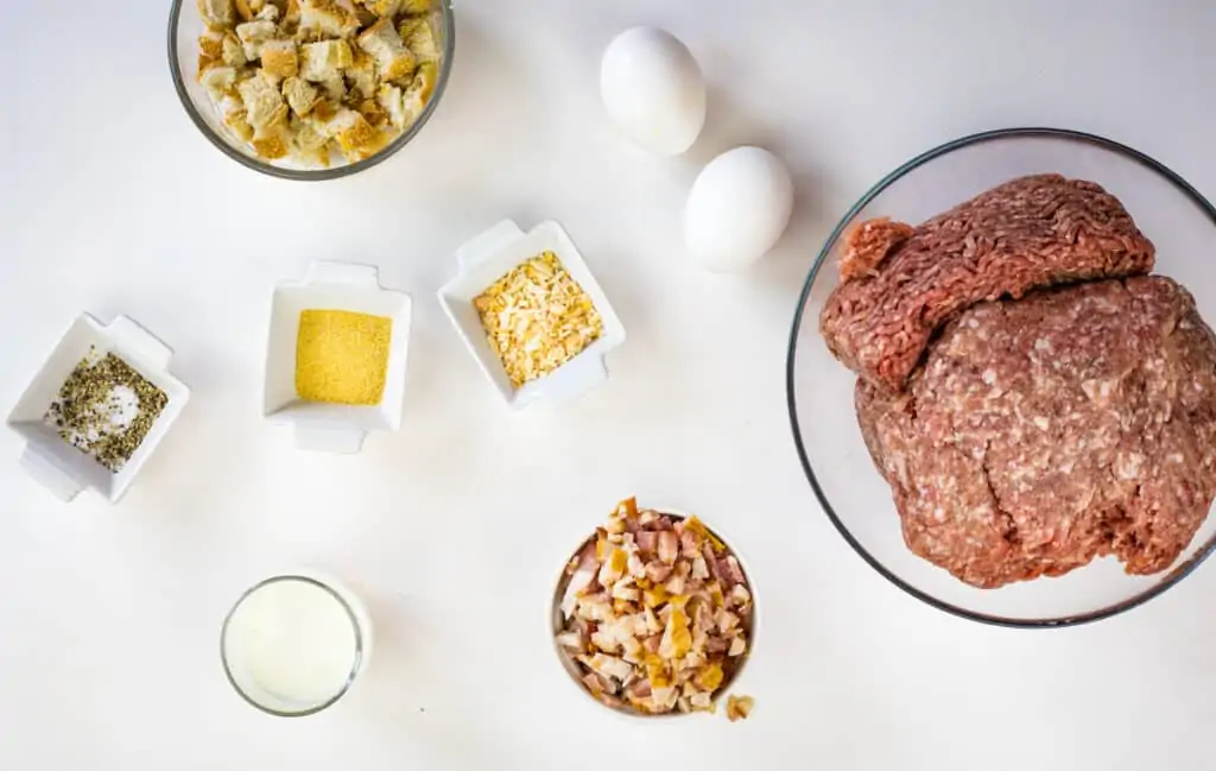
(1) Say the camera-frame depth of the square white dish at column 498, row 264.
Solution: 28in
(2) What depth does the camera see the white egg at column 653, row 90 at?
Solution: 27in
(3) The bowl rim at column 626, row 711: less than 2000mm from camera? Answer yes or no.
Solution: Yes
